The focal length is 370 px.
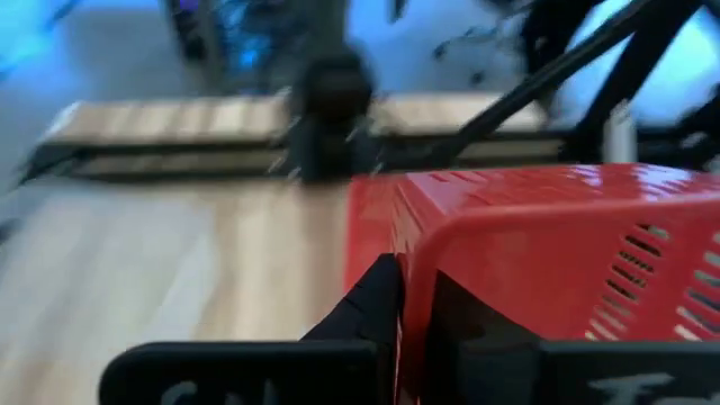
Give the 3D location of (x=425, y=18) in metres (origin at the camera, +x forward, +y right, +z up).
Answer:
(2.650, 0.455, 1.374)

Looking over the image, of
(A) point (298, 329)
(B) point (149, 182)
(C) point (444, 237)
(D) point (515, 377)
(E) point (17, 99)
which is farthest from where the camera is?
(E) point (17, 99)

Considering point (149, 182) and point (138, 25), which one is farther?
point (138, 25)

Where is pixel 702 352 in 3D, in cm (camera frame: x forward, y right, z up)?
(3.5, 3.3, -1.4)

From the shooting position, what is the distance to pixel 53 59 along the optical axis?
2079mm

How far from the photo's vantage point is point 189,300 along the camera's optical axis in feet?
1.18

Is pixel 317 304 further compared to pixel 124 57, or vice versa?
pixel 124 57

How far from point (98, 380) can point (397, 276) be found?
34.6 cm

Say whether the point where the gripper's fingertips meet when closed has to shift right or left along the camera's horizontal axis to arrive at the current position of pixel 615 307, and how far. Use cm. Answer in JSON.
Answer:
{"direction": "right", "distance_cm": 9.8}

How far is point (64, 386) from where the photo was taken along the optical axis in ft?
0.99

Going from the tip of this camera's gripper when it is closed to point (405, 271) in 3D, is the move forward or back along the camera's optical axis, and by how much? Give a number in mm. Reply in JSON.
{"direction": "back", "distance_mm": 24}

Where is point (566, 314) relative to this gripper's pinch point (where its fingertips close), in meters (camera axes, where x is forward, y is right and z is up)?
(0.050, 0.079, -0.029)

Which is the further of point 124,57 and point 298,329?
point 124,57

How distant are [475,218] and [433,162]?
426mm

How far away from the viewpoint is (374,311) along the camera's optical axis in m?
0.07

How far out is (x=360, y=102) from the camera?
412mm

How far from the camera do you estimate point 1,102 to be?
180.8 centimetres

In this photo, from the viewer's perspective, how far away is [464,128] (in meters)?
0.47

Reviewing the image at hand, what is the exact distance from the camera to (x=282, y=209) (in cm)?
44.2

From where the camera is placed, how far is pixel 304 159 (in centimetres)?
46.4

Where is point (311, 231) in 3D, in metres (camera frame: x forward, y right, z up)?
(0.424, -0.061, -0.029)

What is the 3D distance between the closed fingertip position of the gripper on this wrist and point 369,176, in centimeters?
36.2

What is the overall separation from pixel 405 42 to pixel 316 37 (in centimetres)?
222.5

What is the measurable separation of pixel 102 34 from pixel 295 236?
2698 mm

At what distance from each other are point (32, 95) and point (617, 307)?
8.457 ft

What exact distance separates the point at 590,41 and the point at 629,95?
108mm

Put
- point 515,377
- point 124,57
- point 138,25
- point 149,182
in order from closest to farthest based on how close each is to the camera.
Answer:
point 515,377 < point 149,182 < point 124,57 < point 138,25
